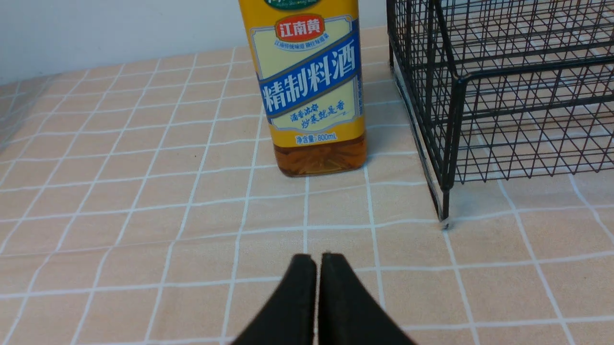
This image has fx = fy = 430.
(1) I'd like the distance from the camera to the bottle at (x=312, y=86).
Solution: Roughly 0.30 meters.
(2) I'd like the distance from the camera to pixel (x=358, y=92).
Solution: Roughly 0.31 meters.
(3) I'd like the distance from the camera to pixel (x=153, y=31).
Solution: Roughly 0.56 meters.
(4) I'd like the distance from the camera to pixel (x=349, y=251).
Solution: Roughly 0.29 meters.
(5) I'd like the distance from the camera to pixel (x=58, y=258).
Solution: Roughly 0.32 meters.
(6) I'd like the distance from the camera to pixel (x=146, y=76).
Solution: Roughly 0.54 meters.
